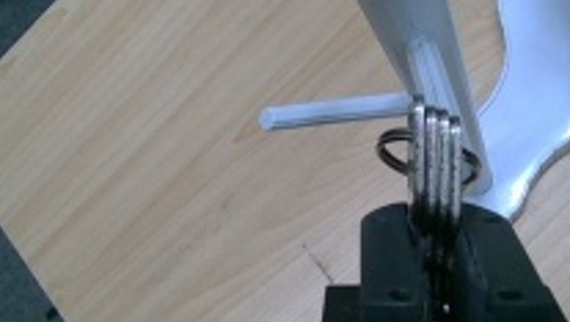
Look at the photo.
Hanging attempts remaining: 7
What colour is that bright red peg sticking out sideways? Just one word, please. Grey.
how about point (502, 174), is it farther than 150 millimeters from the camera
(yes/no) yes
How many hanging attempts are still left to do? 7 attempts
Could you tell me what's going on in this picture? A black gripper holds a bunch of thin metal pieces on a ring, apparently keys, near a silvery stand with a peg on a light wood-grain surface.
Estimate how far from the lens point (191, 290) is. (in mm) 366
Tell me the distance from the viewpoint to the keys @ (439, 161). (in mm) 95
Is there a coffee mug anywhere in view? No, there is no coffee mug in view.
From point (128, 152), how far is the keys @ (439, 161) in mm? 336
